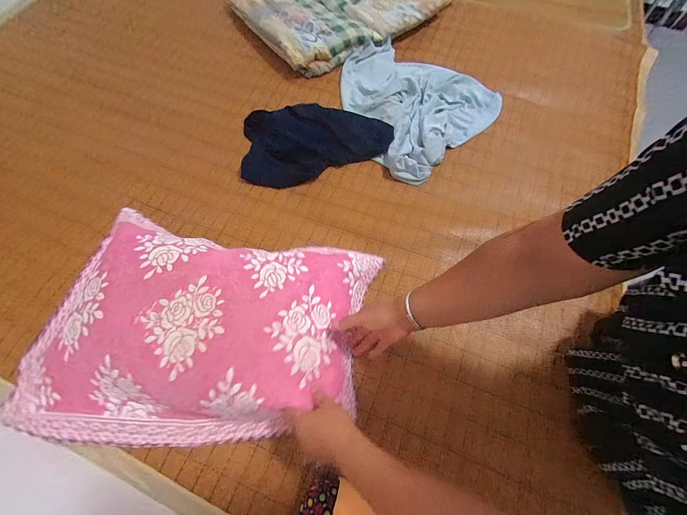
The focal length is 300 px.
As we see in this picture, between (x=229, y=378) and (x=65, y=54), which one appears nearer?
(x=229, y=378)

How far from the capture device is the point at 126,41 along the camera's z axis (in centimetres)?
93.7

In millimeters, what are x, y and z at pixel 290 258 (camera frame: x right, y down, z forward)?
(-107, 3, 601)

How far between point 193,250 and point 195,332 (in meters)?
0.169

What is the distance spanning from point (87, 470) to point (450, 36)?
1.319 metres

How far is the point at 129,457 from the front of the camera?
486mm

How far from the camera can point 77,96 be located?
0.875 metres

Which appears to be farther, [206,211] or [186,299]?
[206,211]

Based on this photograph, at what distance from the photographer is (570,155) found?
0.739 meters

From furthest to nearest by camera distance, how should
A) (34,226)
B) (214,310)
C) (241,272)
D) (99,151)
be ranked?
(99,151)
(34,226)
(241,272)
(214,310)

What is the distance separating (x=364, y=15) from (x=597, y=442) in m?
1.115

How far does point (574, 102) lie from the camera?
2.673 feet

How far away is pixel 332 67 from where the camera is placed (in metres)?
0.853

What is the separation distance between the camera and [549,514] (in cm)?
44.9

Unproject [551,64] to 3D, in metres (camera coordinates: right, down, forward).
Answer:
(0.593, -0.551, 0.847)

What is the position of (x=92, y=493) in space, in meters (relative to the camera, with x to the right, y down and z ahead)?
(-0.389, 0.366, 0.466)

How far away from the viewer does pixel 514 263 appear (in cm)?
32.7

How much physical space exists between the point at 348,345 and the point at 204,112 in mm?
745

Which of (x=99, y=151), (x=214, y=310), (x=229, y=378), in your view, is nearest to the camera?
(x=229, y=378)

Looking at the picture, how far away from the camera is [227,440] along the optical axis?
49.4cm

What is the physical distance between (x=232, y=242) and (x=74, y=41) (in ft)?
3.043

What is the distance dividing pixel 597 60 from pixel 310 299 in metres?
1.048

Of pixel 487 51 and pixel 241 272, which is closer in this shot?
pixel 241 272
